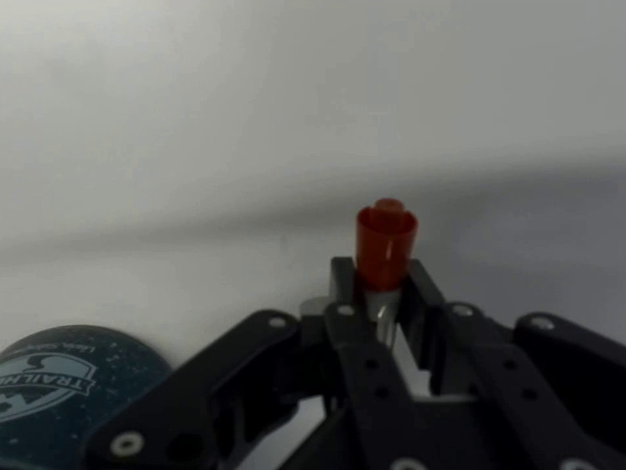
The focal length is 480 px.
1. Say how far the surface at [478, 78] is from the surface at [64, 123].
16.6 cm
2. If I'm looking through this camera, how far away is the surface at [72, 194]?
19.1 cm
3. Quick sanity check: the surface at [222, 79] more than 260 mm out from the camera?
no
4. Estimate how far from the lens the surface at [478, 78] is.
19.8 cm
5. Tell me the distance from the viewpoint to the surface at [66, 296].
20.3 cm
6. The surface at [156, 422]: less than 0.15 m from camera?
yes
